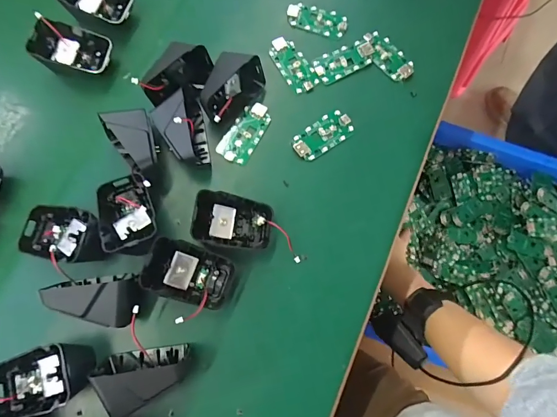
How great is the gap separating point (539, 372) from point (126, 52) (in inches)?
20.32

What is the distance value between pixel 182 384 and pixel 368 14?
0.409m

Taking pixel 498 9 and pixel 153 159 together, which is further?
pixel 498 9

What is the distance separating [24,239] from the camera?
12.07 inches

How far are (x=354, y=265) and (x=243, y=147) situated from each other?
0.153m

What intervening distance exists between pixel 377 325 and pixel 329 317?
0.589 ft

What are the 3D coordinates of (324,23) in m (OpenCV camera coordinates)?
(0.050, -0.201, 0.387)

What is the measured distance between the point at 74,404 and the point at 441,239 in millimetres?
561

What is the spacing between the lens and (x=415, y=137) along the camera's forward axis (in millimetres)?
354

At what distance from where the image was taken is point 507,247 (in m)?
0.592

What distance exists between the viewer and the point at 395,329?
442mm

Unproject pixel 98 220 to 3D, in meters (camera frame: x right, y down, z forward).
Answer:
(-0.146, 0.010, 0.295)

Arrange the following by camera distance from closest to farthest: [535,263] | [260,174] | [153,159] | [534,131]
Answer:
[153,159]
[260,174]
[535,263]
[534,131]

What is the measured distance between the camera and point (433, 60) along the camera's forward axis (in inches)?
14.89

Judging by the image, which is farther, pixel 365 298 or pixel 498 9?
pixel 498 9

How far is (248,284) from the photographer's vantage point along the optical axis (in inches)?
12.43

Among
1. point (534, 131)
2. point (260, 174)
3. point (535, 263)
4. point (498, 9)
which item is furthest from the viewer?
point (498, 9)

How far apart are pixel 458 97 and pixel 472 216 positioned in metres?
0.763

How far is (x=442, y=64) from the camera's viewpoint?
0.375 metres

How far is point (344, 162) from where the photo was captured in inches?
13.75

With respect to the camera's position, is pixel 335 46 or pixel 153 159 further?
pixel 335 46

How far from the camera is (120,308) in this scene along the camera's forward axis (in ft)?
0.915

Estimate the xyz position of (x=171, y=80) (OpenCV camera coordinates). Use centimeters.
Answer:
(-10.3, -12.4, 34.9)
